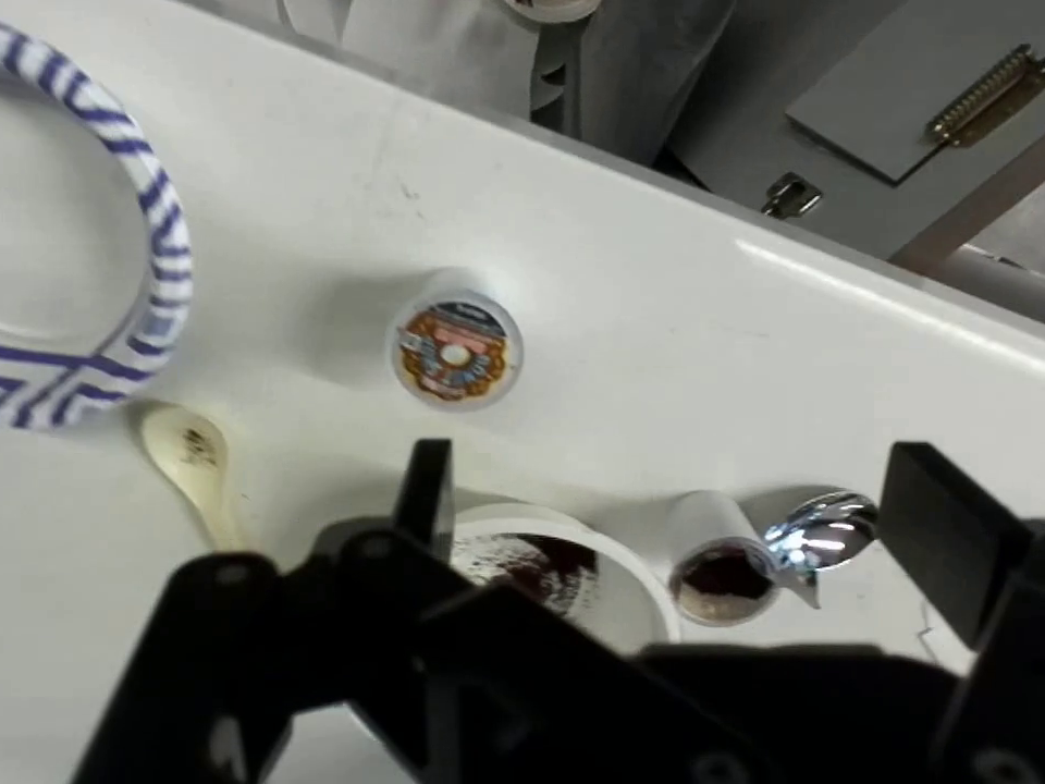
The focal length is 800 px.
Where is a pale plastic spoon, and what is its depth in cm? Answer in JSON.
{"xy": [187, 448], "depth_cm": 36.0}
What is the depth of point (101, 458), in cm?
36.4
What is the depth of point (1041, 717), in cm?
7.5
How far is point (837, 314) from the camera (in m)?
0.339
